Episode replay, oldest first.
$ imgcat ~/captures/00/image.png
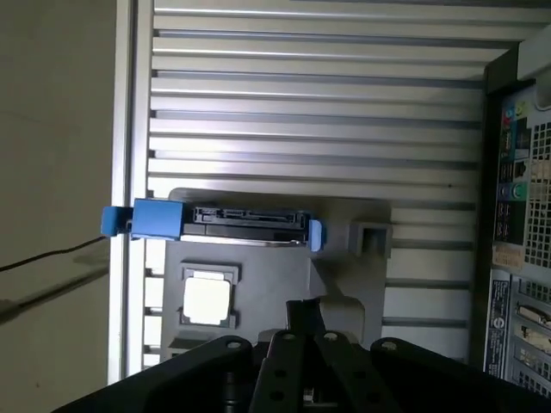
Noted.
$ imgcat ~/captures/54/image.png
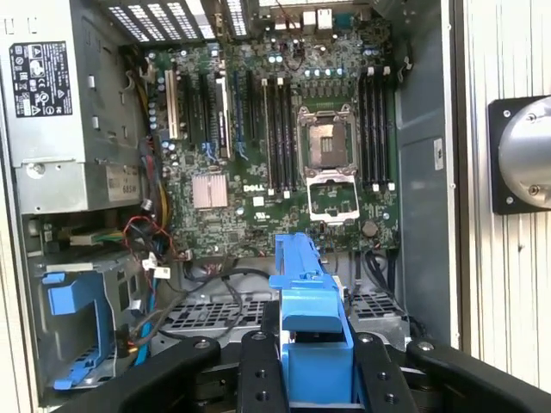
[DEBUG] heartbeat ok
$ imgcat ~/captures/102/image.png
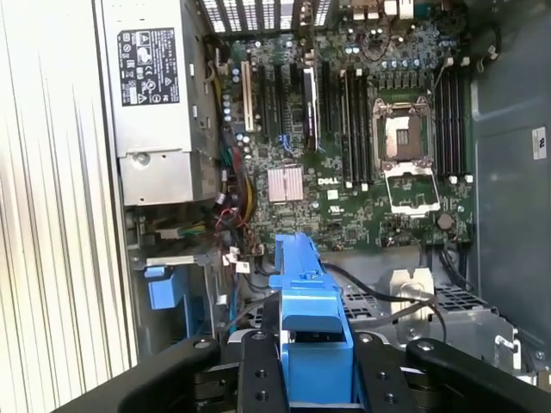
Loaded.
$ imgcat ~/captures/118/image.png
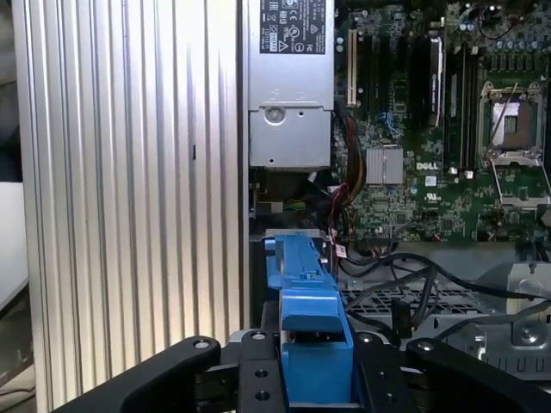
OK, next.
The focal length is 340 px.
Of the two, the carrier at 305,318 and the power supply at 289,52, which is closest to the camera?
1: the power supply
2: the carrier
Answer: 2
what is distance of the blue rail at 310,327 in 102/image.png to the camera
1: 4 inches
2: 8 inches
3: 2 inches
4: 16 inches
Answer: 1
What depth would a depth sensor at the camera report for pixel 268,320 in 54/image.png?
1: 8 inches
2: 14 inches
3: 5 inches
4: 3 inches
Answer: 3
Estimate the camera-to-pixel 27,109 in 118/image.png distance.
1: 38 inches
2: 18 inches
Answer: 2
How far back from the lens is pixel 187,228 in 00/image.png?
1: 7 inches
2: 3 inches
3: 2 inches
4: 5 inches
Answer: 1
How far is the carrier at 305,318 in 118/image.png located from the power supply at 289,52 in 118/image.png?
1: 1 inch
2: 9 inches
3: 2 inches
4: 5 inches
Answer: 2
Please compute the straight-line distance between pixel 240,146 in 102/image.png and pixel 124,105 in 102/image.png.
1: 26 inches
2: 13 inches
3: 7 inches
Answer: 3
